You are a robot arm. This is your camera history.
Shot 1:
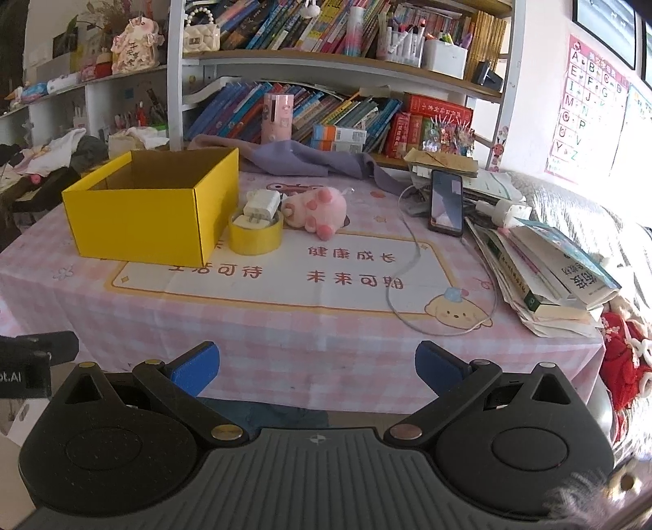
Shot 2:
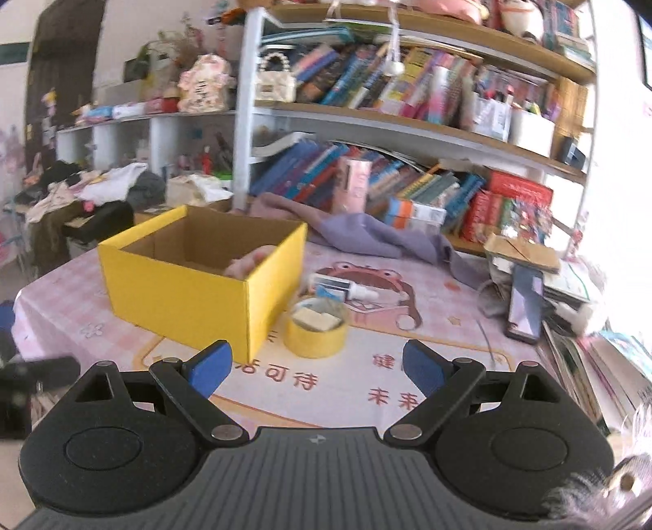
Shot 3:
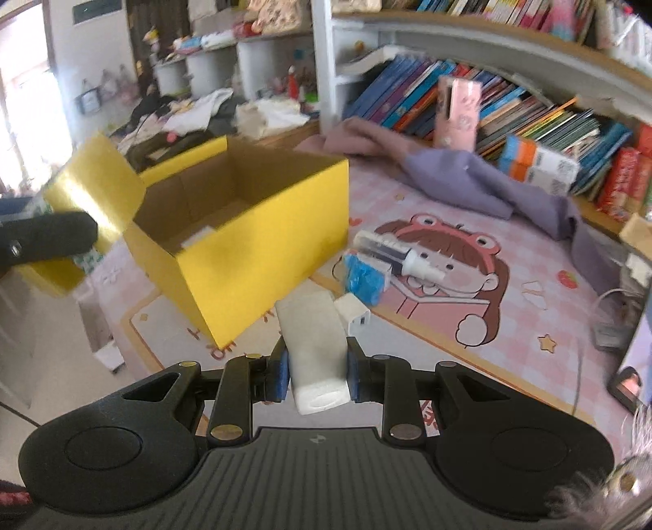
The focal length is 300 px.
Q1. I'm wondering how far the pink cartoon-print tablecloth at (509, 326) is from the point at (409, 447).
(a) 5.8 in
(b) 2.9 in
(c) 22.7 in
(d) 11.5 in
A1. d

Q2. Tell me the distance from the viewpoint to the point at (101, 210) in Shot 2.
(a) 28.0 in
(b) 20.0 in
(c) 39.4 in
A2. a

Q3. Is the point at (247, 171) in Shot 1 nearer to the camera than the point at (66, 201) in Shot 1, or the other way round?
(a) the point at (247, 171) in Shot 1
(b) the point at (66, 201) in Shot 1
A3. b

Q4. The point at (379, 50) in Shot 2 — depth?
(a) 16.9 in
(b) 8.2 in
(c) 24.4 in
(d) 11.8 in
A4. c

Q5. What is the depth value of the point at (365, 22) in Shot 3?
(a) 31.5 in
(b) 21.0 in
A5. b

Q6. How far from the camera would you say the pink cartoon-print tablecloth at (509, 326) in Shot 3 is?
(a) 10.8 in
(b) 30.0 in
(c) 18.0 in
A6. a

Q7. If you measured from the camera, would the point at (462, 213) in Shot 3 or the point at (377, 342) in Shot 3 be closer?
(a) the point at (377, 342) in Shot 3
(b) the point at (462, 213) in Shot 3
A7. a

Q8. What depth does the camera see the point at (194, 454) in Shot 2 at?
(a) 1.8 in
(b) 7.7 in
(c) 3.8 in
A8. a

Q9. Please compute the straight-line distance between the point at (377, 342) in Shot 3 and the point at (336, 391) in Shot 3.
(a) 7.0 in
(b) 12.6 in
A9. a

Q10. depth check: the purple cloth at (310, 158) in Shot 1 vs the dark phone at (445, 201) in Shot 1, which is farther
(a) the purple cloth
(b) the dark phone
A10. a

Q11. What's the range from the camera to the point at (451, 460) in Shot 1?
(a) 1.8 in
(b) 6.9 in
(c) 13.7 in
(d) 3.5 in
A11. a

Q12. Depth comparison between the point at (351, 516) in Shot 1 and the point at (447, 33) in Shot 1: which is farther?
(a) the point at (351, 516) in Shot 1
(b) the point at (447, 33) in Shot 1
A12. b

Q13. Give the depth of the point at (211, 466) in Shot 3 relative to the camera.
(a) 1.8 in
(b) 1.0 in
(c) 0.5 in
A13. a

